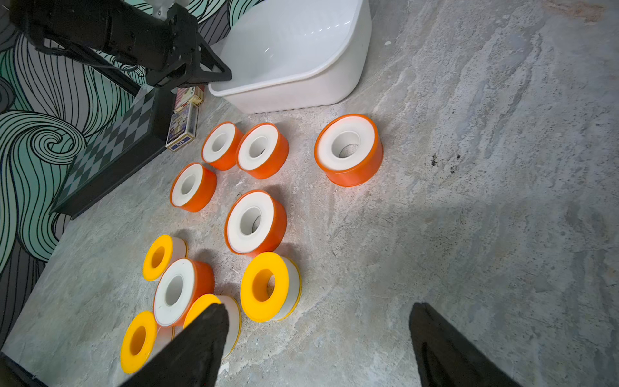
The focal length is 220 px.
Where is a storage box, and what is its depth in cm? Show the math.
Location: (183, 121)
Opposite edges: (179, 148), (187, 103)
Apparent size = √((187 - 179)² + (148 - 103)²) = 46 px
Real size ≈ 9.6 cm
Distance = focal length × real size / apparent size = 220 × 9.6 / 46 = 45.9 cm
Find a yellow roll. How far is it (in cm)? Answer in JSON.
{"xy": [263, 308], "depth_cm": 19.4}
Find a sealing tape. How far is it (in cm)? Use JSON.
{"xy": [192, 191], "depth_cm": 31.0}
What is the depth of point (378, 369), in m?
0.16
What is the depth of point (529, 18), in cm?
21.5
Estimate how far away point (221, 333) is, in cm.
9.2
